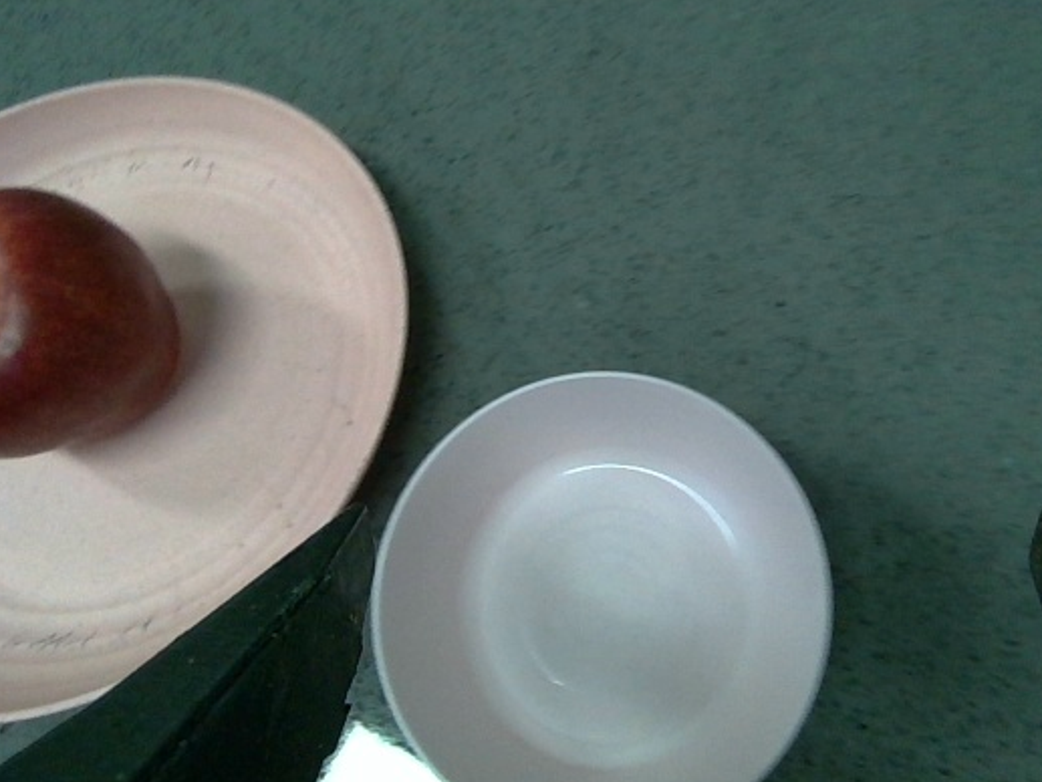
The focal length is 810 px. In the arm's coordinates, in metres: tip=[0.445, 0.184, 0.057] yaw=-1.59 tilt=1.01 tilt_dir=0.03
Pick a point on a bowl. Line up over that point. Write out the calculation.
Bowl: pixel (601, 599)
Going straight down, the gripper lands at: (681, 668)
Offset right in the picture ≈ -0.025 m
Offset up in the picture ≈ 0.022 m
Picture right, in the arm's axes = (cos(yaw), sin(yaw)) = (cos(-1.59), sin(-1.59)) = (-0.019, -1.000)
Picture up, in the arm's axes = (-sin(yaw), cos(yaw)) = (1.000, -0.019)
Move = offset right × picture right + offset up × picture up = -0.025 × (-0.019, -1.000) + 0.022 × (1.000, -0.019) = (0.022, 0.025) m
Goal = tip + move = (0.445, 0.184) + (0.022, 0.025) = (0.467, 0.209) m
Length of the move = √(0.022² + 0.025²) = 0.033 m
Lined up already (within 0.02 m)? 0.033 ≥ 0.02, so no
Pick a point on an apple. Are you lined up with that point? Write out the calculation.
Apple: pixel (77, 317)
Going straight down, the gripper lands at: (681, 668)
Offset right in the picture ≈ -0.175 m
Offset up in the picture ≈ 0.088 m
Picture right, in the arm's axes = (cos(yaw), sin(yaw)) = (cos(-1.59), sin(-1.59)) = (-0.019, -1.000)
Picture up, in the arm's axes = (-sin(yaw), cos(yaw)) = (1.000, -0.019)
Move = offset right × picture right + offset up × picture up = -0.175 × (-0.019, -1.000) + 0.088 × (1.000, -0.019) = (0.091, 0.173) m
Goal = tip + move = (0.445, 0.184) + (0.091, 0.173) = (0.536, 0.357) m
Length of the move = √(0.091² + 0.173²) = 0.195 m
Lined up (within 0.02 m)? 0.195 ≥ 0.02, so no
